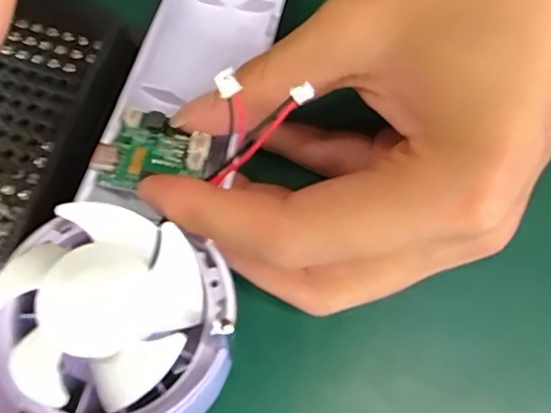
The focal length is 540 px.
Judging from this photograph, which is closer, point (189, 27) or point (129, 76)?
point (129, 76)

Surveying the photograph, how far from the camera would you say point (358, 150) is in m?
0.18

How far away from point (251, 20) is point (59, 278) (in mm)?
121

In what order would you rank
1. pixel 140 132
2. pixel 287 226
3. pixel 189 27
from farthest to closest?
pixel 189 27, pixel 140 132, pixel 287 226

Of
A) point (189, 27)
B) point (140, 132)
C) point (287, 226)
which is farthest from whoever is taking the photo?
point (189, 27)

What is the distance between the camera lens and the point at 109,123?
16.7 cm

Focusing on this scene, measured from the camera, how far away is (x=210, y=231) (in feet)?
0.46

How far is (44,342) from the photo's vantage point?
0.12 metres

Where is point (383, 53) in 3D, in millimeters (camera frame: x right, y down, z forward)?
(27, -39, 135)

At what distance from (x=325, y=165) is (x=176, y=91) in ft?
0.19

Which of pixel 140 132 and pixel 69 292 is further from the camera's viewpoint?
pixel 140 132

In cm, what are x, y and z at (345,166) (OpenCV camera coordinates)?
(2.3, -1.4, 17.8)

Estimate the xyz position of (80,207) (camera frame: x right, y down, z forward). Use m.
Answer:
(-0.049, 0.000, 0.135)

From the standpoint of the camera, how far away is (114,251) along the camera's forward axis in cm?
13.3

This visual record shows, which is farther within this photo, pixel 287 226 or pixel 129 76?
pixel 129 76

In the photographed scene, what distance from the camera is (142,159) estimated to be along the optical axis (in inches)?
6.45

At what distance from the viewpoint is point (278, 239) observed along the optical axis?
128 mm

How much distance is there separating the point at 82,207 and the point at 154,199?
2.0 cm

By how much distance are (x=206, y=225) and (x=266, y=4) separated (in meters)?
0.10

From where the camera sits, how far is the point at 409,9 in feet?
0.42

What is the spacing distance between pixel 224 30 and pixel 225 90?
69mm

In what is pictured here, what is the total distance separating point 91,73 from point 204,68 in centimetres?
4.0

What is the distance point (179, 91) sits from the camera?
18.5cm
